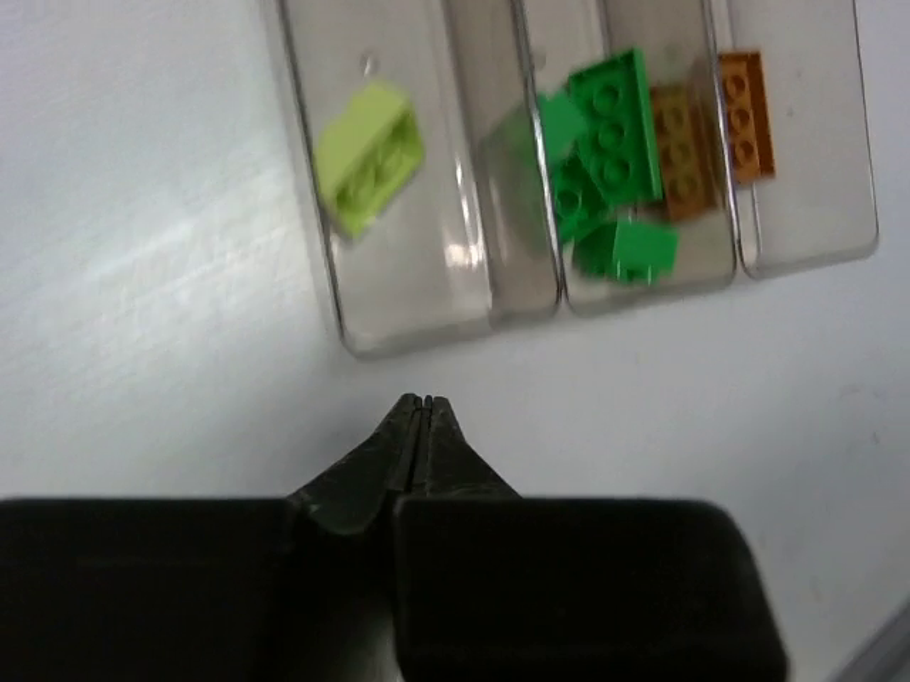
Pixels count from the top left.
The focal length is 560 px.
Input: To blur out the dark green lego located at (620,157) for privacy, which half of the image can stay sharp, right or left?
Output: Left
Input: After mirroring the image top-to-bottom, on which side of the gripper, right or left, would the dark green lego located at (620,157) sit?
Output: Right
